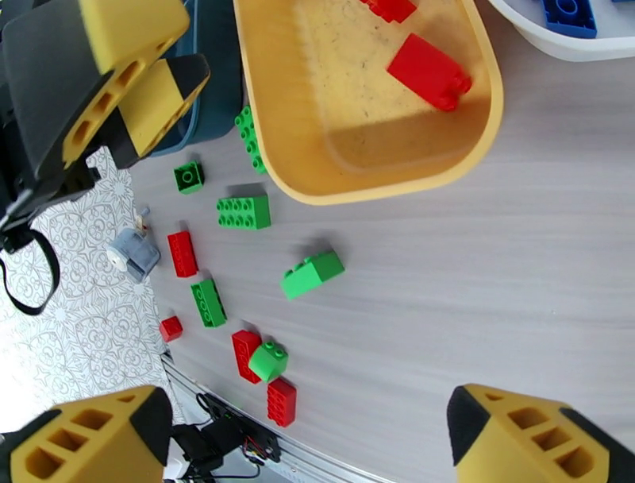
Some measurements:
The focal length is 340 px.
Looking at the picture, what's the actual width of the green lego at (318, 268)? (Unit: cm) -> The green lego at (318, 268) has a width of 2.5 cm.
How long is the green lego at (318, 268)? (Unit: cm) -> Lengthwise, the green lego at (318, 268) comes in at around 5.5 cm.
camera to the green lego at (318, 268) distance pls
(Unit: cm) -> The camera depth at the green lego at (318, 268) is 26.5 cm.
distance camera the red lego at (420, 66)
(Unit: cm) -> From the viewpoint of this photo, the red lego at (420, 66) is 16.6 cm away.
